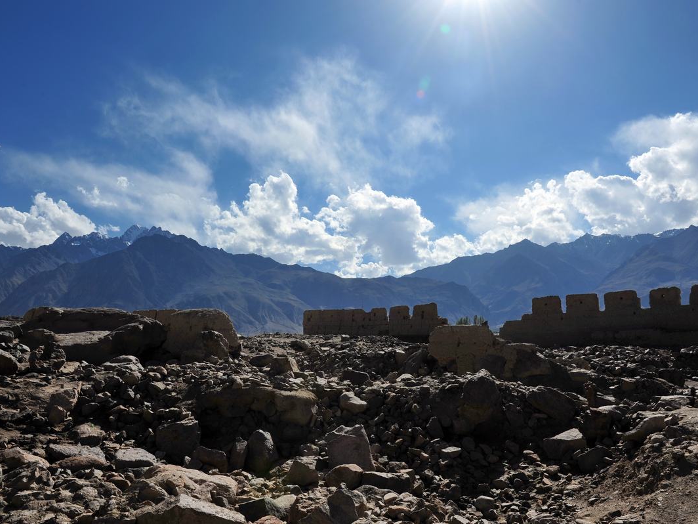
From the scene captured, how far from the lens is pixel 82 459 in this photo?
215 inches

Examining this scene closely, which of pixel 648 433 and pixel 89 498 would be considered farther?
pixel 648 433

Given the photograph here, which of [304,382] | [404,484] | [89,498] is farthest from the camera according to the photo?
[304,382]

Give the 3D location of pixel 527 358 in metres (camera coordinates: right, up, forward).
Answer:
(4.05, -2.20, 10.81)

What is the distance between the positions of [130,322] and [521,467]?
10.5 m

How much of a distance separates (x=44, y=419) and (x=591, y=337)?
18.4 meters

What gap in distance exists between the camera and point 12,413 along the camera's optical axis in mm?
6420

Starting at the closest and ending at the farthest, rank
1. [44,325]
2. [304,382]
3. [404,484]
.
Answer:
[404,484]
[304,382]
[44,325]

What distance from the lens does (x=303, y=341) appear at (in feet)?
63.4

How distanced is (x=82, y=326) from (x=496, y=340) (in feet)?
35.7

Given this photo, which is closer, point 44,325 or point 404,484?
point 404,484

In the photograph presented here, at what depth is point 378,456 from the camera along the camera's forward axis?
6865 mm

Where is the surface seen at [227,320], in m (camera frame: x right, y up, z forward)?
(-3.44, -1.66, 13.75)

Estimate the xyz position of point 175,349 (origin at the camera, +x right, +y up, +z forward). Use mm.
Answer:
(-4411, -2238, 12335)

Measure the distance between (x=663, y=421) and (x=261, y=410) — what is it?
5.71 m

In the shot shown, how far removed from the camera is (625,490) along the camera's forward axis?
5.38m

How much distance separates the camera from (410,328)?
23331mm

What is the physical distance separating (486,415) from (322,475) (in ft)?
9.75

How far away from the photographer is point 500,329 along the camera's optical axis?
22.5 meters

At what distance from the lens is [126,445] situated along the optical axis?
21.6 ft

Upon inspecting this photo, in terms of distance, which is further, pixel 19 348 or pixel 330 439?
pixel 19 348

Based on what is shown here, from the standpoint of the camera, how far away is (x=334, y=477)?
5.78 metres

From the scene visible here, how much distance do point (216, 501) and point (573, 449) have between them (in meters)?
4.81
